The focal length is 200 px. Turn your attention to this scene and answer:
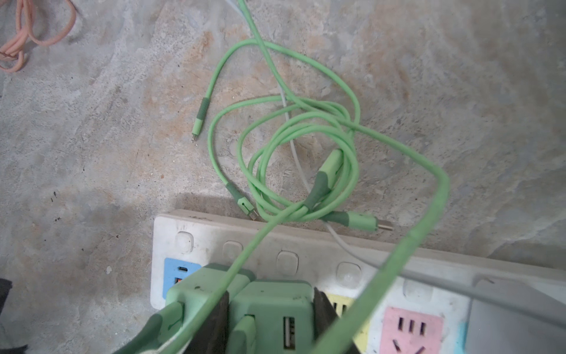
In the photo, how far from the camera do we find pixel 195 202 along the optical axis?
18.9cm

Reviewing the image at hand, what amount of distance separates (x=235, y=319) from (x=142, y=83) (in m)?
0.217

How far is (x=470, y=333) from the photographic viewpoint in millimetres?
120

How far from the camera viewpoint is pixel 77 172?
8.54 inches

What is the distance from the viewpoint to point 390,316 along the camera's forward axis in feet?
0.425

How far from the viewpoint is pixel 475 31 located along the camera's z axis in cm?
13.7

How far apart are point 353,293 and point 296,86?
0.503 ft

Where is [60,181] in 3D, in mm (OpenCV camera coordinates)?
(-237, -11, 222)

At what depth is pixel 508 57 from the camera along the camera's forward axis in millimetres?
134

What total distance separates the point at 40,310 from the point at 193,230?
0.850ft

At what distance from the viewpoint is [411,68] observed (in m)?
0.146

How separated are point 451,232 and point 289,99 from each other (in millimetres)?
155

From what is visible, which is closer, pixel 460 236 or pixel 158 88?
pixel 460 236

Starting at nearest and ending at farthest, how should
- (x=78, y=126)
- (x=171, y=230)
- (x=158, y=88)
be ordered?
(x=171, y=230) < (x=158, y=88) < (x=78, y=126)

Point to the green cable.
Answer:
[441,186]

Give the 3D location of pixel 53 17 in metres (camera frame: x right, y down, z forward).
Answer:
(-0.232, -0.173, 0.212)

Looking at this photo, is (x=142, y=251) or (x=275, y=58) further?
(x=142, y=251)

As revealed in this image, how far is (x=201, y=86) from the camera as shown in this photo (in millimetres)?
182
